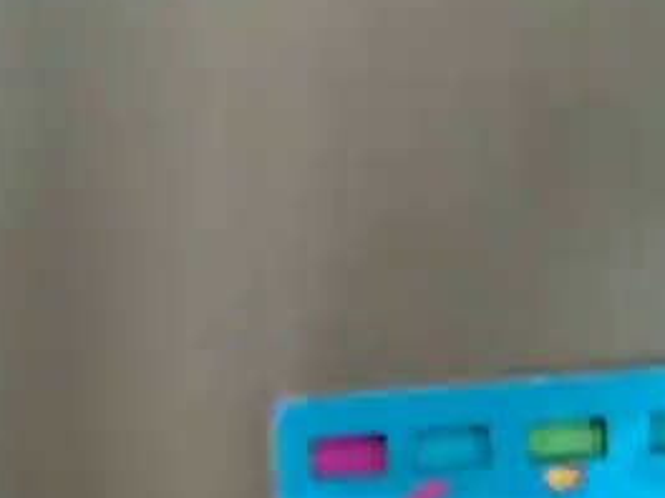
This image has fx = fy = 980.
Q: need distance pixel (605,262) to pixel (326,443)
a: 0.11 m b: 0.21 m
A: a
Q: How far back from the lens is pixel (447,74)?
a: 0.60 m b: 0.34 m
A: b
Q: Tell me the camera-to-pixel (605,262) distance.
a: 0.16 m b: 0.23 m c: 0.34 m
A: c
